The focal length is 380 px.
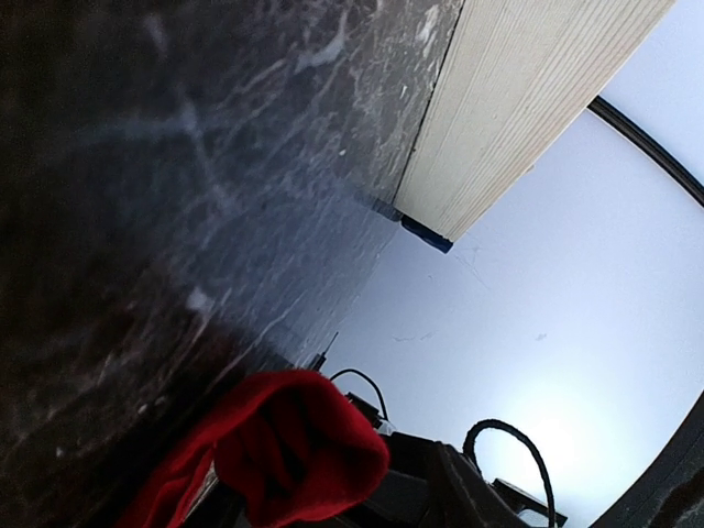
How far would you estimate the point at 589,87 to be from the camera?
9.7 cm

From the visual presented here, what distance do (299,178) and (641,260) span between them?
91.2cm

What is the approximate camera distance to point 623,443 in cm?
70.4

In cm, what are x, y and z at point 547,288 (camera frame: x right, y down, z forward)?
(43.4, 4.9, 72.2)

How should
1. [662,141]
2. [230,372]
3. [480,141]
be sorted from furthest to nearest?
[662,141], [480,141], [230,372]

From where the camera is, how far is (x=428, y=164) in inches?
7.85

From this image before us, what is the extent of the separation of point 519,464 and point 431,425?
0.832ft

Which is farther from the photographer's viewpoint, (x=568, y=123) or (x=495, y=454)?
(x=495, y=454)

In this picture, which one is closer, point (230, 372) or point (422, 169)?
point (230, 372)

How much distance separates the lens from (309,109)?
2.07 inches

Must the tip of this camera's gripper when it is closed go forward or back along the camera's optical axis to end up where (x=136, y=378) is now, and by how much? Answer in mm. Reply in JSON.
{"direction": "back", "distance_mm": 44}

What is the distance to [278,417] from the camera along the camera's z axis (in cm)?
9.8

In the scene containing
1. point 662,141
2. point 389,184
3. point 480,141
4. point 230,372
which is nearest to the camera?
point 230,372

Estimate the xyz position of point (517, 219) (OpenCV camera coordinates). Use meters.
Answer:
(0.361, -0.095, 0.721)

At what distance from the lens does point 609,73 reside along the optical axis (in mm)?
87

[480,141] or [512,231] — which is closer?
[480,141]

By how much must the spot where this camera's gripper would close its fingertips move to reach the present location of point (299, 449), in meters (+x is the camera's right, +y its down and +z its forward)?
(-0.014, -0.002, 0.004)

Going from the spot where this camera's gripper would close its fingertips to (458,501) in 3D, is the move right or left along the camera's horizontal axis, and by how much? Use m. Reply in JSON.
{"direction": "right", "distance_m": 0.021}

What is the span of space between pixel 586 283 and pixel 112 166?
87.3cm

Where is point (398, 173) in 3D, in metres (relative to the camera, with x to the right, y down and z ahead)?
(0.031, -0.051, 0.201)

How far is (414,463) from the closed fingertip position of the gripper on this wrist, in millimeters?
92

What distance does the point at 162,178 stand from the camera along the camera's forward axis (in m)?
0.032

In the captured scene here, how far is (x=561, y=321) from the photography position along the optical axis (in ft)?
2.369

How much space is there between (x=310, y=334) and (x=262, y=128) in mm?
215

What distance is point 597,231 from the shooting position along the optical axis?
0.688m

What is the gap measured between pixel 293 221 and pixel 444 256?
2.338 ft

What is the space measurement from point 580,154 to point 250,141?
85.4 cm
